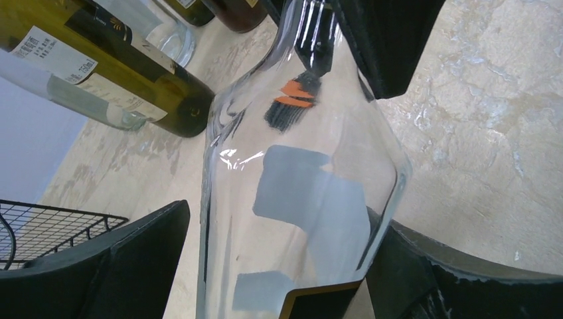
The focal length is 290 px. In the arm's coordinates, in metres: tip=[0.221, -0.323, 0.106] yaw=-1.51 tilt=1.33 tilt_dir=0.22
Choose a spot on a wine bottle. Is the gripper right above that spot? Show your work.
Wine bottle: at (241, 13)
Where the gripper would land: (340, 237)
Error right in the picture ≈ -0.088 m
Error up in the picture ≈ 0.269 m
Picture right, in the arm's axes = (cos(yaw), sin(yaw)) = (cos(-1.51), sin(-1.51)) = (0.061, -0.998)
Picture up, in the arm's axes = (-sin(yaw), cos(yaw)) = (0.998, 0.061)
Move = error right · picture right + error up · picture up = -0.088 · (0.061, -0.998) + 0.269 · (0.998, 0.061) = (0.263, 0.104) m
Target = tip + move = (0.221, -0.323) + (0.263, 0.104) = (0.484, -0.219) m
Distance to move = √(0.263² + 0.104²) = 0.283 m
Lined up (within 0.02 m)? 0.283 ≥ 0.02, so no
